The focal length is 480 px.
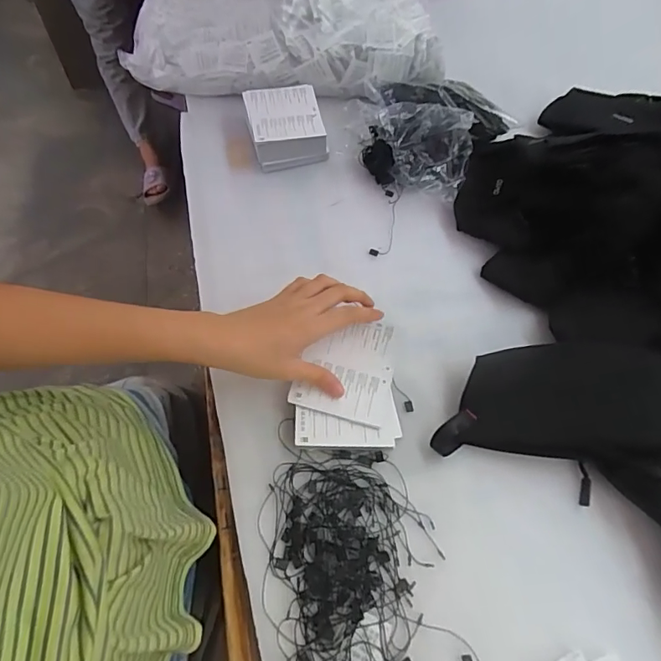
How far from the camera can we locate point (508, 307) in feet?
1.777

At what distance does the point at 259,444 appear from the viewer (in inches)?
17.73

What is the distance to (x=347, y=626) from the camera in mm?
402

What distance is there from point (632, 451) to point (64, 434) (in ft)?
1.543

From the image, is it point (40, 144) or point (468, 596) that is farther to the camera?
point (40, 144)

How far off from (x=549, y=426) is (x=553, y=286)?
157mm

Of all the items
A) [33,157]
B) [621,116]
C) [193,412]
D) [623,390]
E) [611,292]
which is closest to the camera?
[623,390]

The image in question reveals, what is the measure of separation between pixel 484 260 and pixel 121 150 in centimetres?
149.1

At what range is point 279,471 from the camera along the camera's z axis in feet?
1.455

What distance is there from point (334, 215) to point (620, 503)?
0.404 meters

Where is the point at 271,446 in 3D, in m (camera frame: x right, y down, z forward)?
(-0.055, 0.103, 0.450)

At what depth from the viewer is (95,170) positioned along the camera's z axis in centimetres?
157.4

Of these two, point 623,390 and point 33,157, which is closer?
point 623,390

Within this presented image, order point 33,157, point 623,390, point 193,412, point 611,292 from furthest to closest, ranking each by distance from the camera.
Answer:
point 33,157
point 193,412
point 611,292
point 623,390

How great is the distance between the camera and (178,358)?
0.407 m

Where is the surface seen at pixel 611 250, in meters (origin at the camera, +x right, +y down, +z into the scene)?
(0.284, -0.083, 0.489)

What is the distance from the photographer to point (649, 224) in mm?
467

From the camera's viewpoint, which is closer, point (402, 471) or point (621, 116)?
point (402, 471)

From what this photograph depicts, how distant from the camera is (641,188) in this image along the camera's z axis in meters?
0.462

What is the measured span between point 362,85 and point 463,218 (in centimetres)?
24.0

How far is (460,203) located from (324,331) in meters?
0.273

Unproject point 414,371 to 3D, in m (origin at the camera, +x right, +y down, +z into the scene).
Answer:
(0.085, 0.039, 0.505)

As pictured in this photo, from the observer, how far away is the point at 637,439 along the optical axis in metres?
0.427
